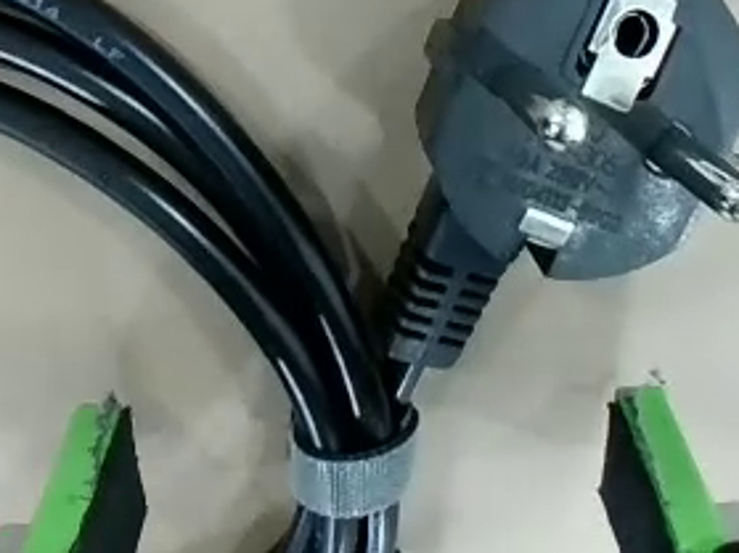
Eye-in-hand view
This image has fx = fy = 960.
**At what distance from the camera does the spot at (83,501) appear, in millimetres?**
Roughly 114 mm from the viewpoint.

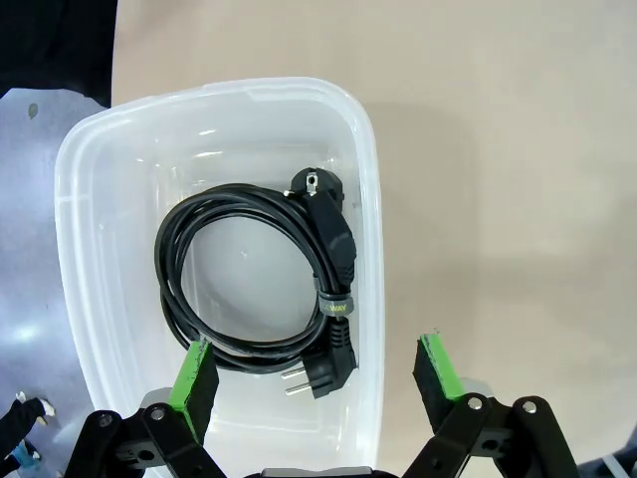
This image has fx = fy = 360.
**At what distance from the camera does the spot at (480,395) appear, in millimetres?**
Roughly 94 mm from the viewpoint.

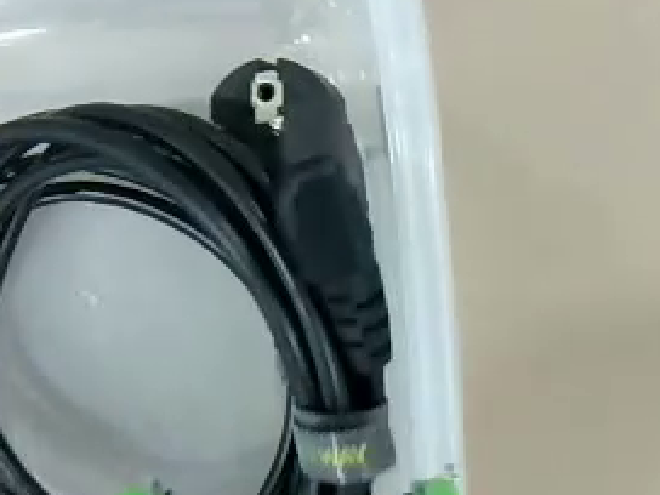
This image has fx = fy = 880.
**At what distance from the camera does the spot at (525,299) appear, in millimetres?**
Roughly 270 mm from the viewpoint.

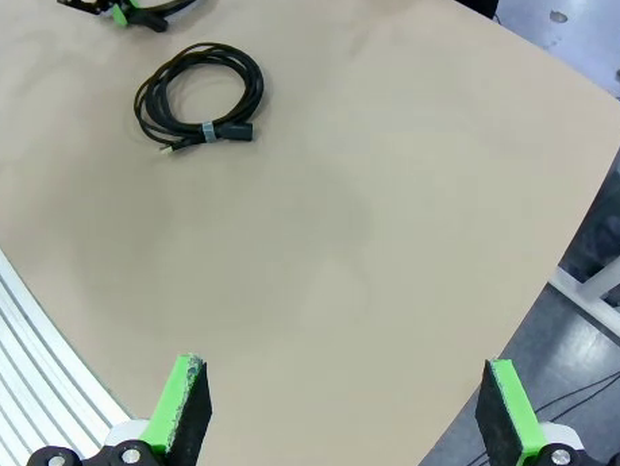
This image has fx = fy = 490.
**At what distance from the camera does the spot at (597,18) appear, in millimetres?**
Roughly 1625 mm from the viewpoint.

